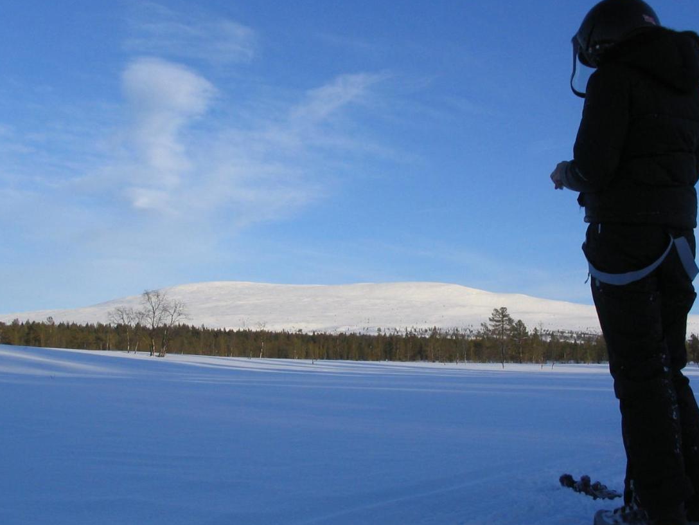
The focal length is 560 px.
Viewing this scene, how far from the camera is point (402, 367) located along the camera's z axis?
132 feet

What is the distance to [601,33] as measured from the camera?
213 centimetres

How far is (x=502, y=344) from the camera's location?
216 ft

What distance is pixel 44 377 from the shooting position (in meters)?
17.9

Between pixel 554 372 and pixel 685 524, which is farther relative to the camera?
pixel 554 372

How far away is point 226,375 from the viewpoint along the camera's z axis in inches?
906

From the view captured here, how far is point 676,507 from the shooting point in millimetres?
1767

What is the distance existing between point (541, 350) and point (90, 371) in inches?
2649

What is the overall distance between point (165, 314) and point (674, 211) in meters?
60.0

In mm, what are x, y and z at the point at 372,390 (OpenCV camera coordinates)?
(571, 3231, 14323)

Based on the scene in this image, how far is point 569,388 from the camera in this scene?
1791 centimetres

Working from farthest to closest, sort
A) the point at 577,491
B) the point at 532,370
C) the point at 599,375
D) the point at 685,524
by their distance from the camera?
1. the point at 532,370
2. the point at 599,375
3. the point at 577,491
4. the point at 685,524

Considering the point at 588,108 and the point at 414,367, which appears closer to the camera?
the point at 588,108

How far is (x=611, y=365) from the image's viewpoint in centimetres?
200

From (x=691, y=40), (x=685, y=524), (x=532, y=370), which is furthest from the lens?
(x=532, y=370)

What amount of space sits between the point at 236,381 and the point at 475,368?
31.6 meters

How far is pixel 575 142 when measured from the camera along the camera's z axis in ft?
6.65

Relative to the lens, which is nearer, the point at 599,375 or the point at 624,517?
the point at 624,517

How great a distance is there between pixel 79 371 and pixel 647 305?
2696 cm

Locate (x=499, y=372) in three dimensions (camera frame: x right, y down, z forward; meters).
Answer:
(9.43, 6.94, 35.86)

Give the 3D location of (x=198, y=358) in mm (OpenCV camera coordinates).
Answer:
(-12753, 8076, 47345)

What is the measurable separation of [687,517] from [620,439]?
334cm

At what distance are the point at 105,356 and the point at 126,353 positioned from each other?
37.1 ft
